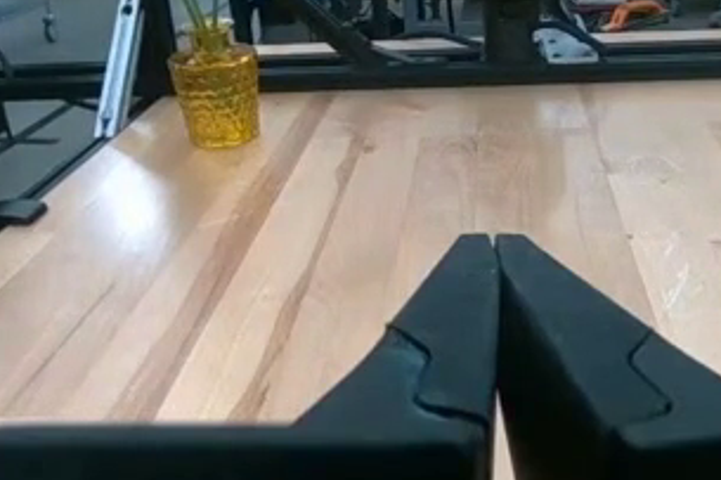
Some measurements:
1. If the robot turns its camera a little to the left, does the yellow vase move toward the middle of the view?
yes
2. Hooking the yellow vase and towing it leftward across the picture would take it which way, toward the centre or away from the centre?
away from the centre
